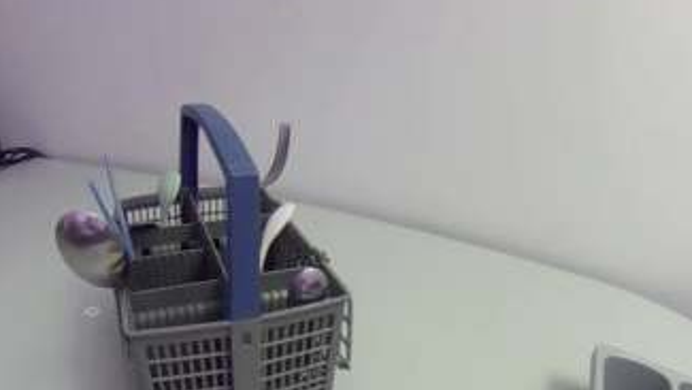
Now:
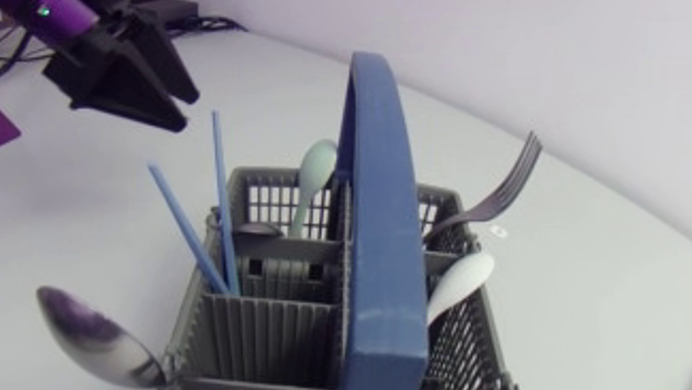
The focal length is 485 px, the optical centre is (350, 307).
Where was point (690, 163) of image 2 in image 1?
[495, 181]
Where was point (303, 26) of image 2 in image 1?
[98, 143]
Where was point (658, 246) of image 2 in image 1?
[481, 272]
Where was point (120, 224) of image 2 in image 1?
out of view
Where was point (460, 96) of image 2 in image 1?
hidden
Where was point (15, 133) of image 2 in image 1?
out of view
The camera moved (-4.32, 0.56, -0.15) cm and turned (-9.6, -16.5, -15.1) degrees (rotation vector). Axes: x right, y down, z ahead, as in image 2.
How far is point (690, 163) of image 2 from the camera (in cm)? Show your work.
In image 1: (495, 181)
Lens distortion: too large to triangulate
Depth by eye ≈ 53.4 cm
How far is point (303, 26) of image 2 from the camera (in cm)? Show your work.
In image 1: (98, 143)
Lens distortion: too large to triangulate
Depth by eye ≈ 84.3 cm
